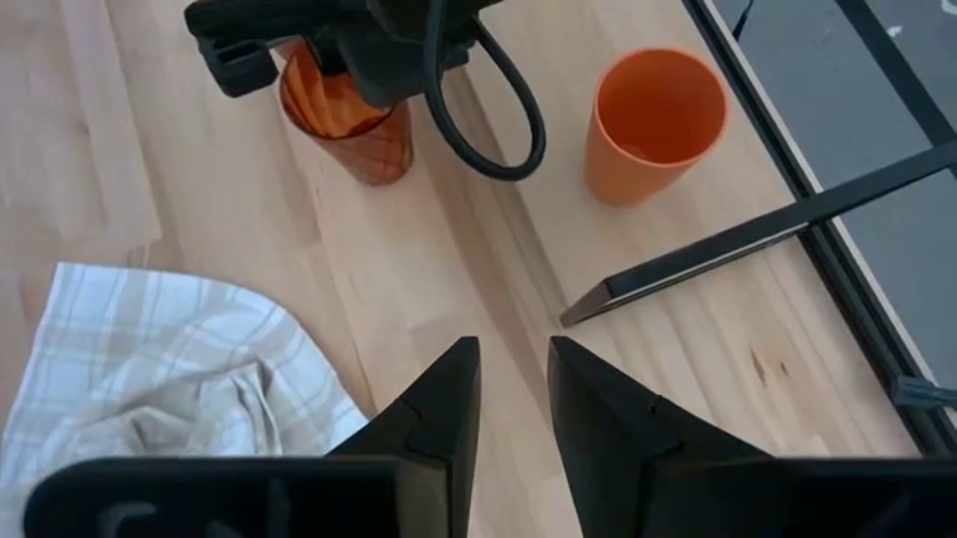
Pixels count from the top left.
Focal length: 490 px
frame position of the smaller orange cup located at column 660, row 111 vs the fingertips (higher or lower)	Higher
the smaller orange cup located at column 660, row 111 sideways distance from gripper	Right 11.7 cm
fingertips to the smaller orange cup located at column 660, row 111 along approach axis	26.0 cm
